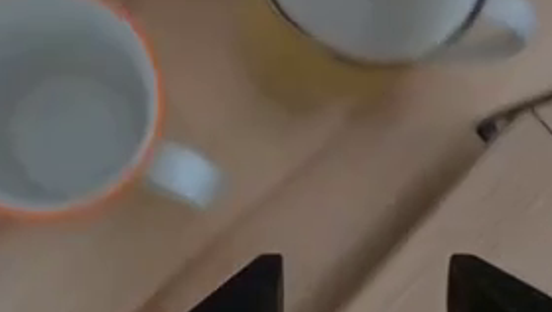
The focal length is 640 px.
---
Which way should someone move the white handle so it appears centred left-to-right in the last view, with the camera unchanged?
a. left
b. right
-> b
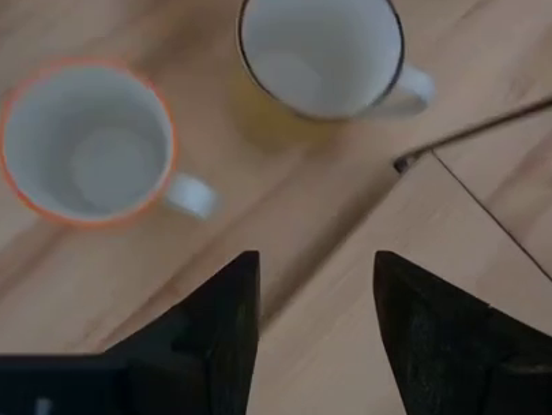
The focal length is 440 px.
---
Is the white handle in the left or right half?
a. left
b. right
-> a
